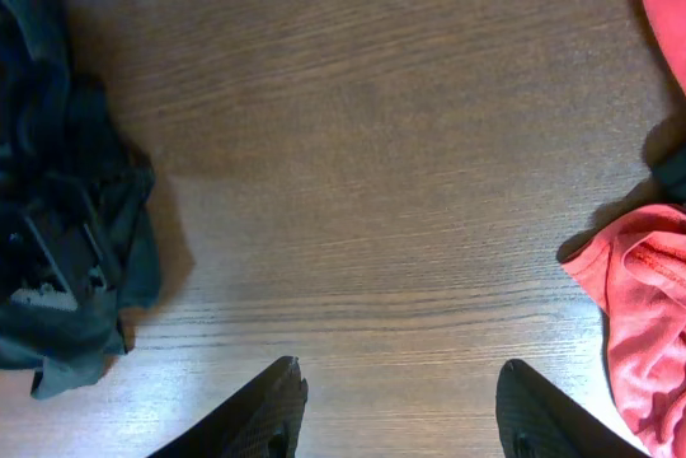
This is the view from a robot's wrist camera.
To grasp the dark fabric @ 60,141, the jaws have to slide left.
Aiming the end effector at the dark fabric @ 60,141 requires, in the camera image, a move up.
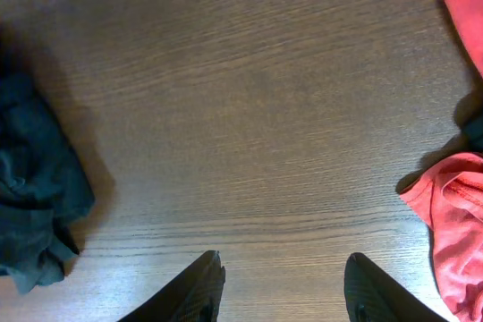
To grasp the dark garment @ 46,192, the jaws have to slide left.
